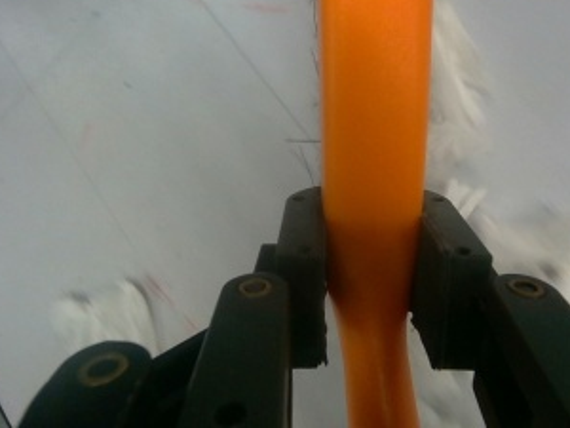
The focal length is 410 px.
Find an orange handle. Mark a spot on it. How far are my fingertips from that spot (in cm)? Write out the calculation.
Where the fingertips would meet: pixel (360, 223), depth: about 11.2 cm
Orange handle: pixel (375, 2), depth: about 7.6 cm
Forward = object depth - fingertip depth = 7.6 - 11.2 = -3.6 cm
Right of the fingertips: about 0.0 cm
Down from the fingertips: about -4.3 cm
Distance = sqrt(forward^2 + right^2 + down^2) = sqrt((-3.6)^2 + 0.0^2 + (-4.3)^2) = 5.6 cm
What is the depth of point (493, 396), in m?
0.070
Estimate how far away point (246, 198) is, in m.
0.169
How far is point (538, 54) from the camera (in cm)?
14.1
